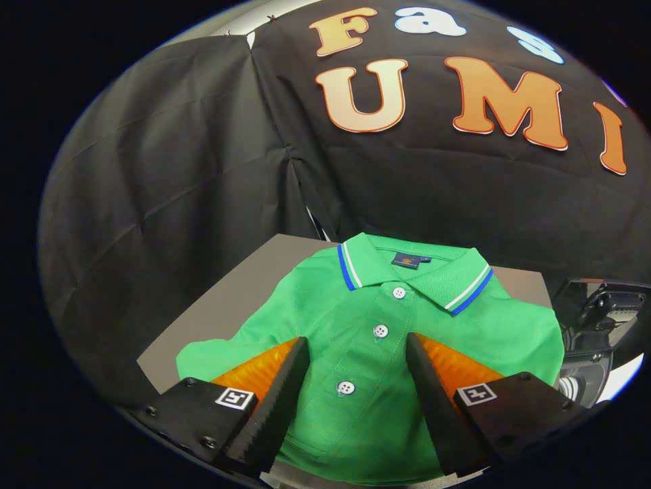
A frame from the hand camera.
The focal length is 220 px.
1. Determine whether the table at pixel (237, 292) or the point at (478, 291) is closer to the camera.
The point at (478, 291)
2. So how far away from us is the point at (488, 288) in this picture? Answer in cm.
Around 16 cm
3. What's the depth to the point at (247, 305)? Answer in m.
Around 0.25 m
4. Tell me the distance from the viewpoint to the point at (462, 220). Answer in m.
Around 0.67 m
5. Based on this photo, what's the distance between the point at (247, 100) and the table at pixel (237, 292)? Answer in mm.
Around 785 mm
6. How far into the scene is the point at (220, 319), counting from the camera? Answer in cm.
Around 23 cm
